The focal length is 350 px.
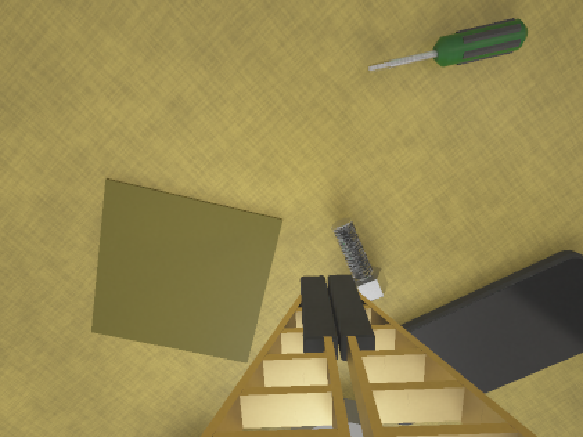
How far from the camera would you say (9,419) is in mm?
233

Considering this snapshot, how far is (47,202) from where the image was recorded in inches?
7.53

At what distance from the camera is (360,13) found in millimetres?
167

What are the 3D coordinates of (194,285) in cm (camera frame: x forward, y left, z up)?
(20.4, 5.6, -3.9)

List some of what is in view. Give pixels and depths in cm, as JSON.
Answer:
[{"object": "screwdriver", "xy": [467, 46], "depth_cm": 15.9}, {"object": "phone", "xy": [518, 322], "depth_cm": 20.6}, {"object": "tile", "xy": [182, 271], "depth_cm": 20.1}, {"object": "bolt", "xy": [357, 260], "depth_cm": 18.7}]

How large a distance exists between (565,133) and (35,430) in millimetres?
370

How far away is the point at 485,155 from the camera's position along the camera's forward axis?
186 mm

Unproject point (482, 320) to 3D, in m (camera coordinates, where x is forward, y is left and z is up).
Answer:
(0.205, -0.112, -0.059)

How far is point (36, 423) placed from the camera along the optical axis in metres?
0.23

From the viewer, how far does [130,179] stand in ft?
0.62

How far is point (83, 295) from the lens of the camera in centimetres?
20.7

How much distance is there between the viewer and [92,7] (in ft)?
0.54
